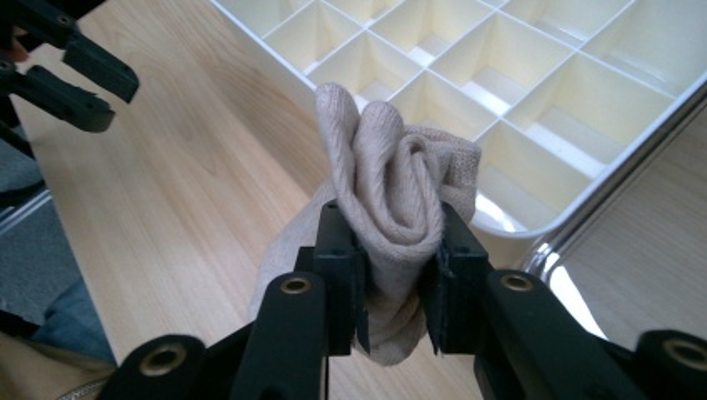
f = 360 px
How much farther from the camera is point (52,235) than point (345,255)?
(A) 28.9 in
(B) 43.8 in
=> (B)
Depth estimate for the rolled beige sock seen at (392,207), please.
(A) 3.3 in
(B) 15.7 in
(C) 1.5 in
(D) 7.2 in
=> (A)
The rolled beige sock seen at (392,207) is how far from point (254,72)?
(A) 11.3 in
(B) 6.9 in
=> (A)
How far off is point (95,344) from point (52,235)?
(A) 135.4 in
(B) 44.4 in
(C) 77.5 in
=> (B)
